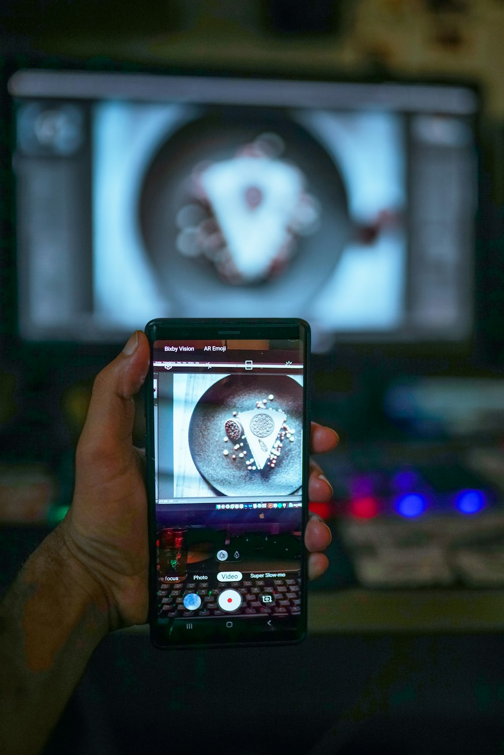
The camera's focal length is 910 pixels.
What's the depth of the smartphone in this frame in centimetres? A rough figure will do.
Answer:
Roughly 45 cm.
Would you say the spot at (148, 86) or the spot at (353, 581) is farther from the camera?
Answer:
It would be the spot at (148, 86).
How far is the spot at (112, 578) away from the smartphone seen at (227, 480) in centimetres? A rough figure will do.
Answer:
8 cm or so.
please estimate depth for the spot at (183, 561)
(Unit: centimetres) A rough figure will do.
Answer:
Somewhere near 45 cm.
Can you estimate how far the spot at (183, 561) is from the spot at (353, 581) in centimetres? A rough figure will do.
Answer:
~12 cm
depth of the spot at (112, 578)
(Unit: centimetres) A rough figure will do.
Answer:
47 cm, roughly.
